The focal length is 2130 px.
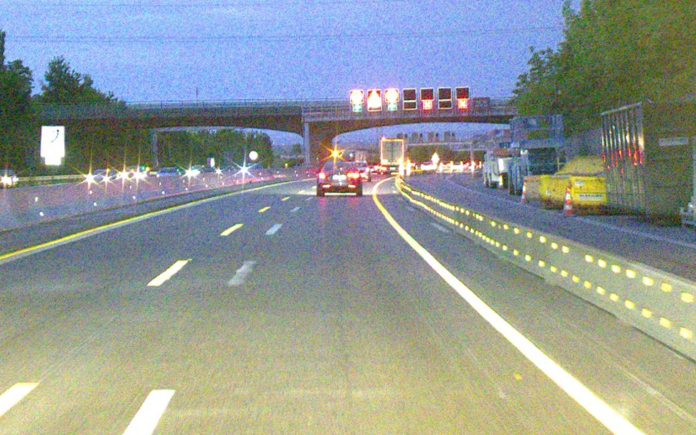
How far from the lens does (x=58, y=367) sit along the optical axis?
15359 mm

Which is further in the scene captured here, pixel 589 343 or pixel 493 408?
pixel 589 343

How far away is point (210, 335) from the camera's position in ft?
58.9

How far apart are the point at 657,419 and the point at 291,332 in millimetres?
6479

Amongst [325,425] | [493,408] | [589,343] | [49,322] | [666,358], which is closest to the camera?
[325,425]

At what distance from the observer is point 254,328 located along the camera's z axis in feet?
61.5

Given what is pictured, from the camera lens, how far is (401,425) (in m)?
12.1

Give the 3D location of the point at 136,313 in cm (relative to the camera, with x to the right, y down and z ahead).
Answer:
(-201, 90, 2022)

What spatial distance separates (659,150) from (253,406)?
34525mm

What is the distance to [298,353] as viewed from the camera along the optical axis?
16.6 meters

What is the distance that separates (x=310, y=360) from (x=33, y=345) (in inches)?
99.3

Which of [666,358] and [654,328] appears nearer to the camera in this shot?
[666,358]

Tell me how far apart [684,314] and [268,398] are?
15.5 feet

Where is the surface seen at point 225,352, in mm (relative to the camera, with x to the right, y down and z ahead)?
(-952, 1041, 16536)

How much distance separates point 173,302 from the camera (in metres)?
22.0

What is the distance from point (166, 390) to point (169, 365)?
61.9 inches

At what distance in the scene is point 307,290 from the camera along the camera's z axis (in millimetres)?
24207

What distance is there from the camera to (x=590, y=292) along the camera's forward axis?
2341cm

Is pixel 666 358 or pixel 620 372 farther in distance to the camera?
pixel 666 358

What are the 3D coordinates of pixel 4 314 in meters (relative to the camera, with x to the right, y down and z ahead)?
(-3.22, 0.91, 20.00)

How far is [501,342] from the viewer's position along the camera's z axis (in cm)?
1741

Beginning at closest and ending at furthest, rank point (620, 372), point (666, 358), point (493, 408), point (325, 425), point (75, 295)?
1. point (325, 425)
2. point (493, 408)
3. point (620, 372)
4. point (666, 358)
5. point (75, 295)

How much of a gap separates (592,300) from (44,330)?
6442mm
